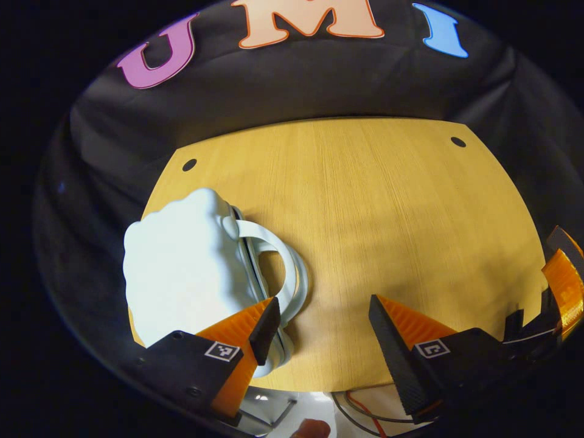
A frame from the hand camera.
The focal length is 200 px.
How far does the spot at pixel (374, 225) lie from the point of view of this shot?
355 mm

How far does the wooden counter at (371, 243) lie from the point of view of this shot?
339 mm

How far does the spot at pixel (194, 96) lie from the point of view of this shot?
422 mm

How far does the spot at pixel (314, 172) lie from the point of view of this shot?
450 mm

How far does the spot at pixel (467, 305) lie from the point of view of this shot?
224 mm

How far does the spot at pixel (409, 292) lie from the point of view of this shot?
276 mm

